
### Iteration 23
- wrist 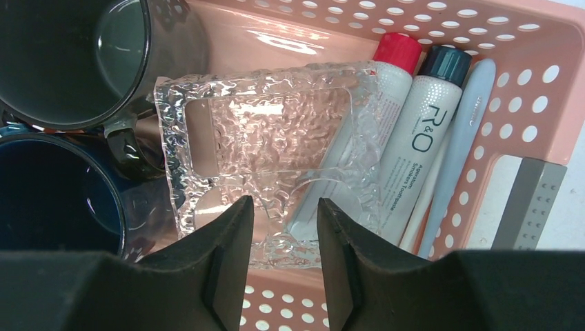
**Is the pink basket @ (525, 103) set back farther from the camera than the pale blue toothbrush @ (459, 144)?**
No

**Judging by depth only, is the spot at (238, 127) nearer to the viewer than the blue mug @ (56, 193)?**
Yes

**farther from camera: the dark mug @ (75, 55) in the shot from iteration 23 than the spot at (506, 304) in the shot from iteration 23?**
Yes

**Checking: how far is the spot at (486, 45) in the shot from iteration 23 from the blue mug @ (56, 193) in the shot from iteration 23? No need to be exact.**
11 inches


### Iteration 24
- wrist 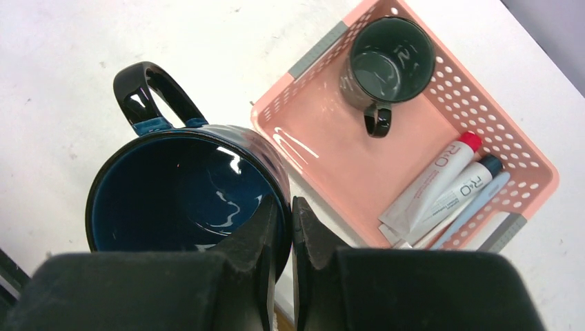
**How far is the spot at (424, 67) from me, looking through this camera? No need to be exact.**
13 inches

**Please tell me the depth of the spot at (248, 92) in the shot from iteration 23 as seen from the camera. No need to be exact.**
5 inches


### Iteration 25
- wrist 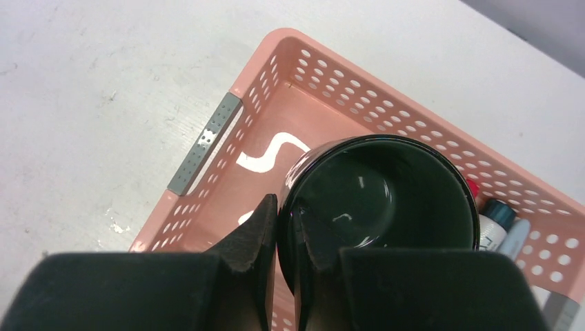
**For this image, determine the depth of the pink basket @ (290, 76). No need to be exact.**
11 inches

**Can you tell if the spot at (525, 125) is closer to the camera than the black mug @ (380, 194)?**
No

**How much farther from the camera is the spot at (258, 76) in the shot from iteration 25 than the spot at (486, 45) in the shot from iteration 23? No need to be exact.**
2 inches

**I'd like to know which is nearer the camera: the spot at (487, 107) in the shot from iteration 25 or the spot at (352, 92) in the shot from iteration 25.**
The spot at (352, 92) in the shot from iteration 25

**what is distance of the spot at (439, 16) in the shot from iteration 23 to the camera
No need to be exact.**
6 inches

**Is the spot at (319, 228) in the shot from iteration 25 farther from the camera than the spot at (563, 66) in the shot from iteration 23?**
No

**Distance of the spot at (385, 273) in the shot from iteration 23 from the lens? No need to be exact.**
2 inches

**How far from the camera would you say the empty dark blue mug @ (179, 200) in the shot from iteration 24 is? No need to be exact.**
7 inches

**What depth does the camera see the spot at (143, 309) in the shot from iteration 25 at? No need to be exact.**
1 inch

